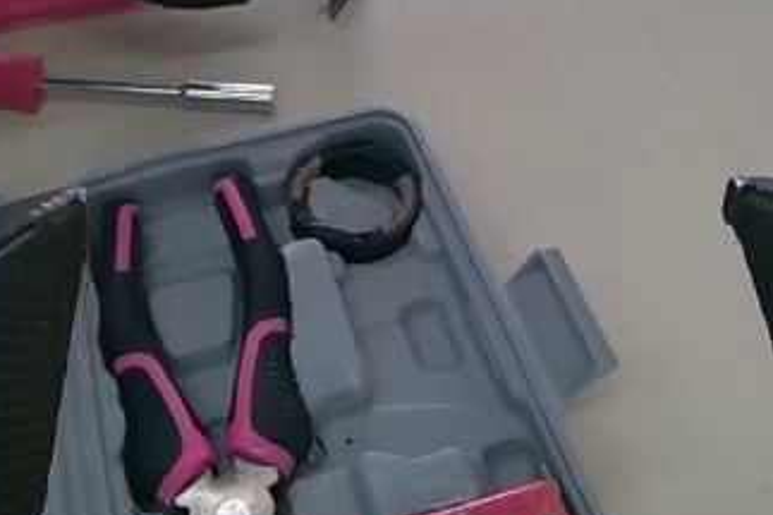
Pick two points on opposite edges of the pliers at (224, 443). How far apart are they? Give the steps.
Real size: about 5.0 cm
Opposite edges: (123, 460), (312, 429)
Size in pixels = sqrt((312 - 123)^2 + (460 - 429)^2) = 192 px
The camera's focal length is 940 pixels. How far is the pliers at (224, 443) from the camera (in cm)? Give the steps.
Distance = focal length * real size / size in pixels = 940 * 5.0 / 192 = 24.5 cm
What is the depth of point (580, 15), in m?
0.401
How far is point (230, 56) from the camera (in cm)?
38.9
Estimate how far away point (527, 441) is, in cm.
25.0
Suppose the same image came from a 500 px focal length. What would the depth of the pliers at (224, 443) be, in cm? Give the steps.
Distance = focal length * real size / size in pixels = 500 * 5.0 / 192 = 13.0 cm
